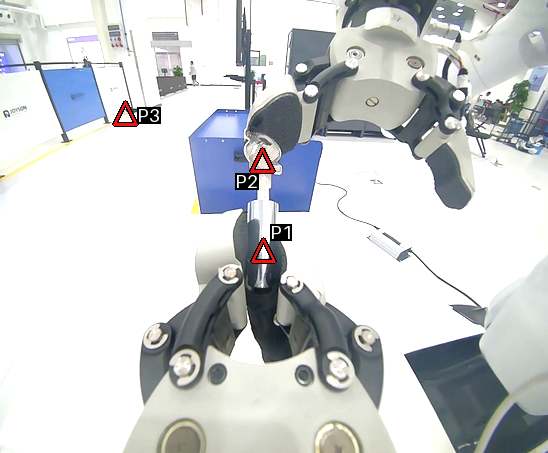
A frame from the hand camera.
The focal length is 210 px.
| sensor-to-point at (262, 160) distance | 14 cm |
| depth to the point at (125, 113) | 506 cm |
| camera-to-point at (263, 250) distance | 11 cm |
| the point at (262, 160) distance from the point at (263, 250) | 7 cm |
